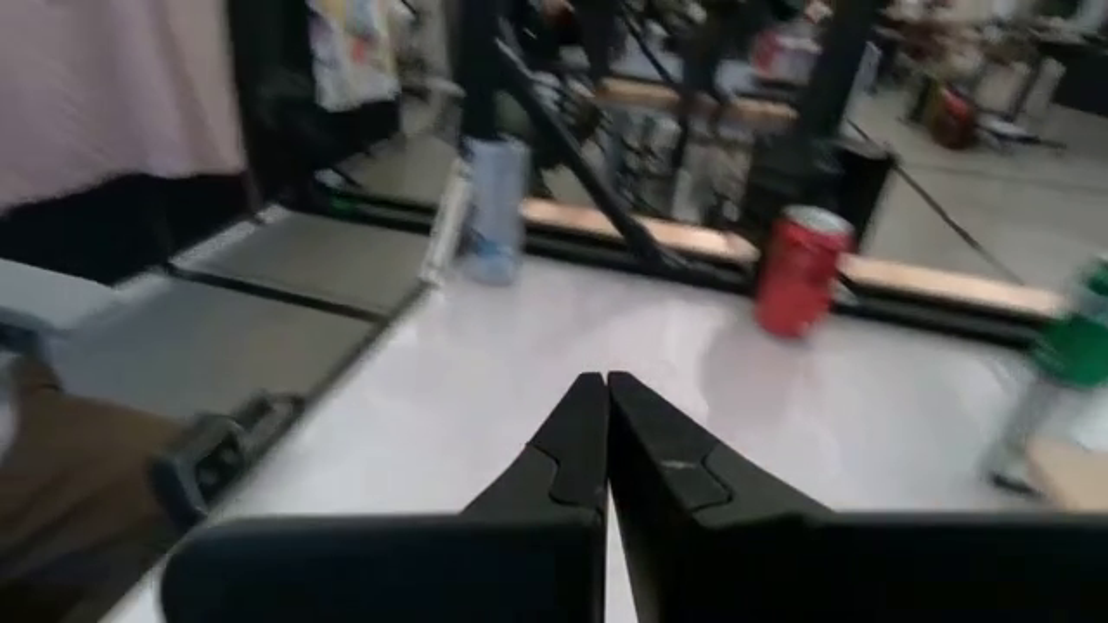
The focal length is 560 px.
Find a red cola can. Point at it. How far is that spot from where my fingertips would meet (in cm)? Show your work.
Where the fingertips would meet: at (606, 403), depth ≈ 10.9 cm
Red cola can: at (814, 234), depth ≈ 52.2 cm
Forward = object depth - fingertip depth = 52.2 - 10.9 = 41.3 cm
Right of the fingertips ≈ 23.5 cm
Down from the fingertips ≈ -8.7 cm
Straight-line distance = sqrt(forward^2 + right^2 + down^2) = sqrt(41.3^2 + 23.5^2 + (-8.7)^2) = 48.3 cm
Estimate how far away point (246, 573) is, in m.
0.035
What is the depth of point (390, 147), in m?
3.789
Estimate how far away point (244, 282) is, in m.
2.213
